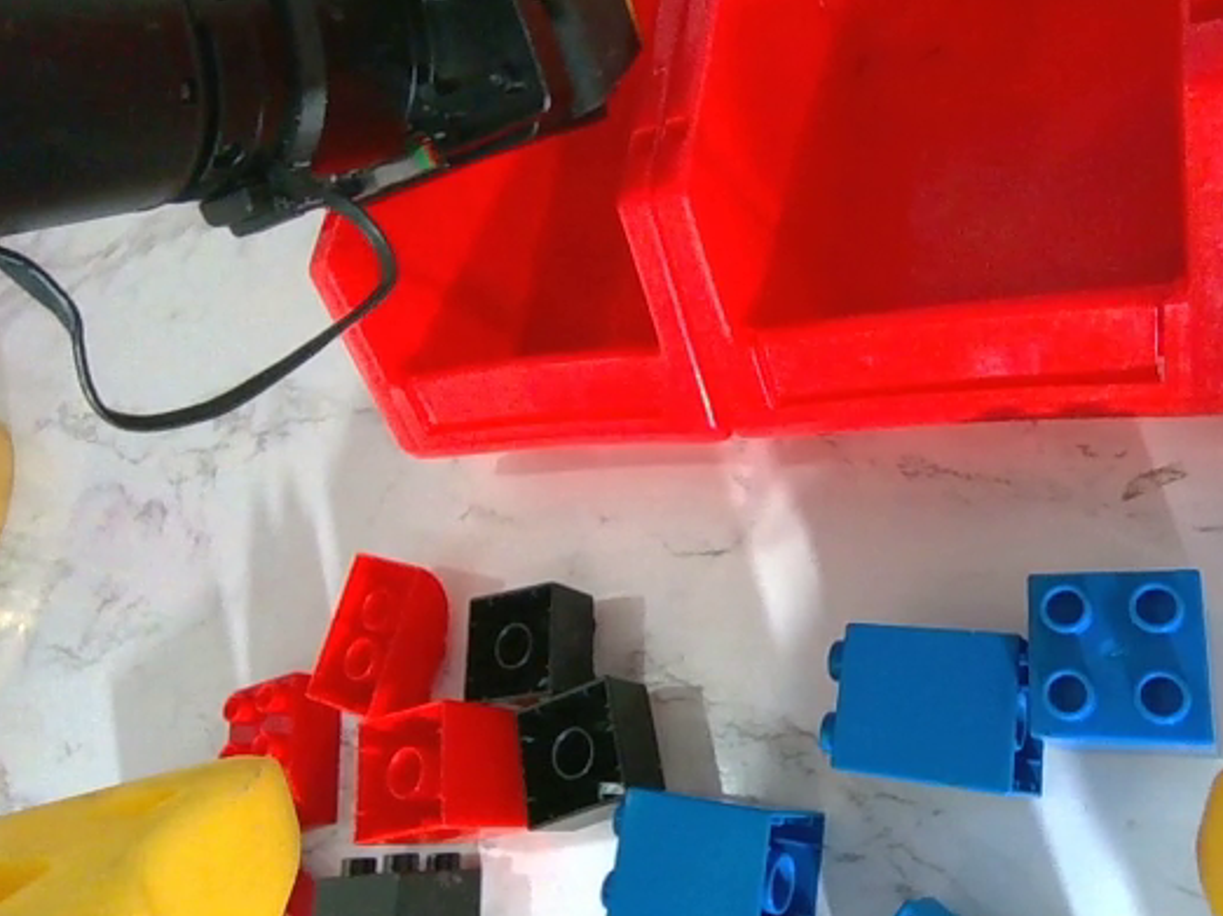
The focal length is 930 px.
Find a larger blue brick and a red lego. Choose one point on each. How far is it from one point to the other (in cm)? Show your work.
Larger blue brick: at (713, 882), depth ≈ 20.0 cm
Red lego: at (385, 638), depth ≈ 28.2 cm
Difference in the image plane ≈ 10.9 cm
Depth difference = 28.2 − 20.0 = 8.2 cm
Straight-line distance = √(difference in the image plane² + depth difference²) = √(10.9² + 8.2²) = 13.6 cm
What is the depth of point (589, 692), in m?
0.240
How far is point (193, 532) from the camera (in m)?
0.387
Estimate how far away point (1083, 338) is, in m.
0.192
